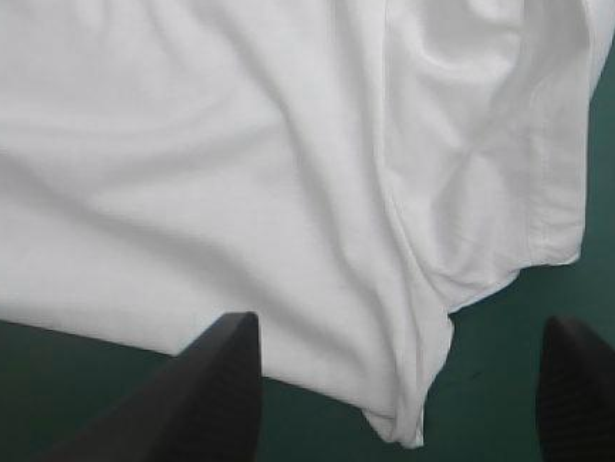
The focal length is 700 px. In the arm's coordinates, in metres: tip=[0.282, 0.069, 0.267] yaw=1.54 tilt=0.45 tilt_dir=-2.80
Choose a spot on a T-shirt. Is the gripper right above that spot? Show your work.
T-shirt: at (287, 95)
Where the gripper would land: (463, 279)
Offset right in the image ≈ -0.079 m
Offset up in the image ≈ 0.078 m
Image right, in the arm's axes = (cos(yaw), sin(yaw)) = (cos(1.54), sin(1.54)) = (0.031, 1.000)
Image up, in the arm's axes = (-sin(yaw), cos(yaw)) = (-1.000, 0.031)
Move = offset right · image right + offset up · image up = -0.079 · (0.031, 1.000) + 0.078 · (-1.000, 0.031) = (-0.080, -0.077) m
New position = tip + move = (0.282, 0.069) + (-0.080, -0.077) = (0.202, -0.008) m
Length of the move = √((-0.080)² + (-0.077)²) = 0.111 m
Lined up (within 0.02 m)? 0.111 ≥ 0.02, so no
